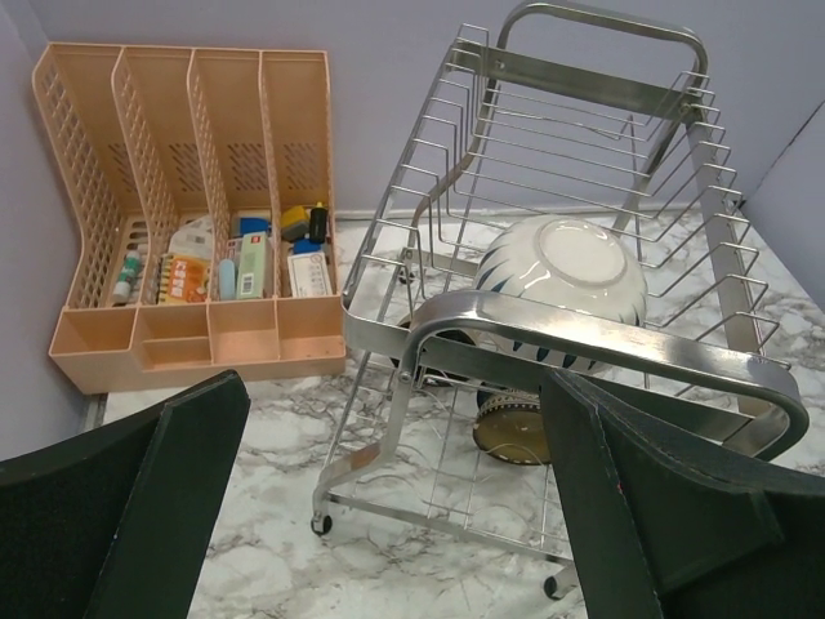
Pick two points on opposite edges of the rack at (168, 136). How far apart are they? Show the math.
Physical size ≈ 36.2 cm
Edge pixels: (76, 218), (332, 203)
Size in the image = √((332 − 76)² + (218 − 203)²) = 256 px
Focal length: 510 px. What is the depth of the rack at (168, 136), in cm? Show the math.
Depth = focal length × physical size ÷ size in the image = 510 × 36.2 ÷ 256 = 72.1 cm
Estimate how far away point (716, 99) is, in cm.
82.4
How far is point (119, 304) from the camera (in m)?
0.69
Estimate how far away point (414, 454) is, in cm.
61.9
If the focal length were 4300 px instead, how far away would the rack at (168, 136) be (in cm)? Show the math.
Depth = focal length × physical size ÷ size in the image = 4300 × 36.2 ÷ 256 = 608.0 cm
